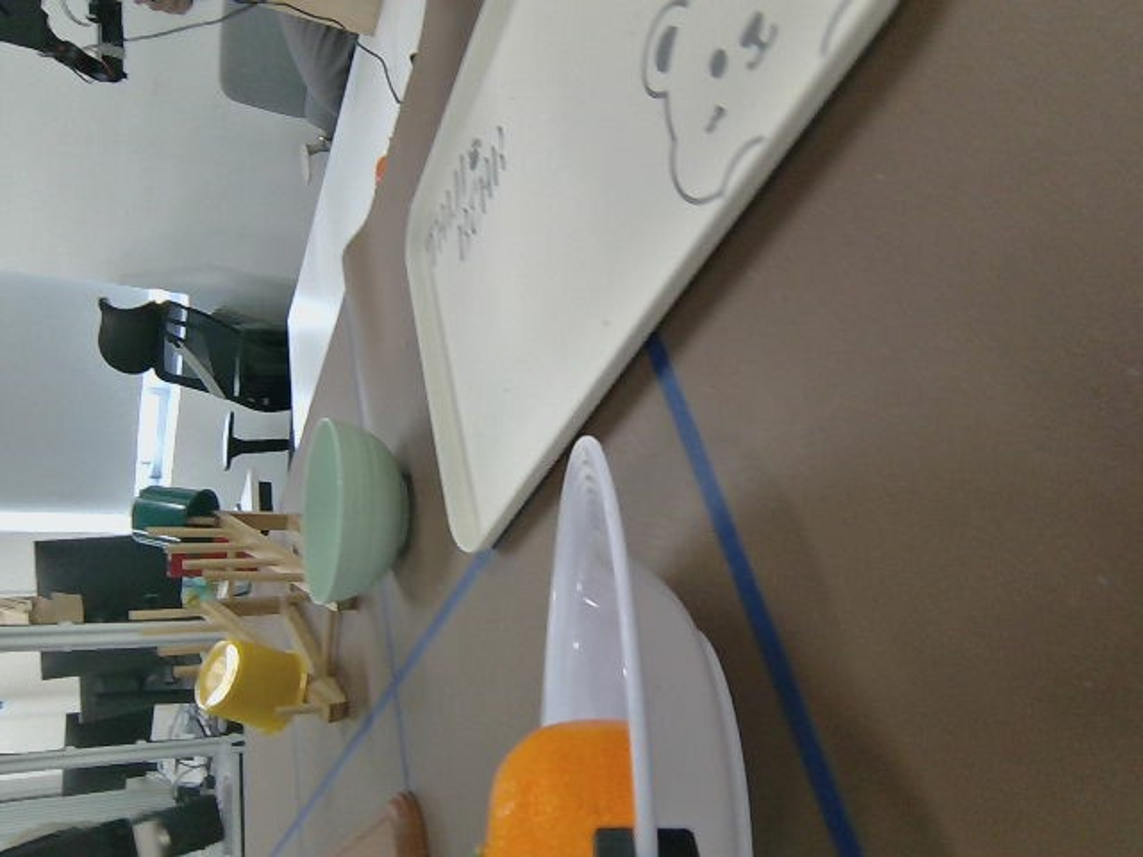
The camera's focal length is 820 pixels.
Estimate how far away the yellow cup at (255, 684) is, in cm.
72.5
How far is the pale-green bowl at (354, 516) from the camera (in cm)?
57.4
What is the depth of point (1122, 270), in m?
0.172
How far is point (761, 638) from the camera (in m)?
0.258
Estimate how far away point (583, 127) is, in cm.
38.4
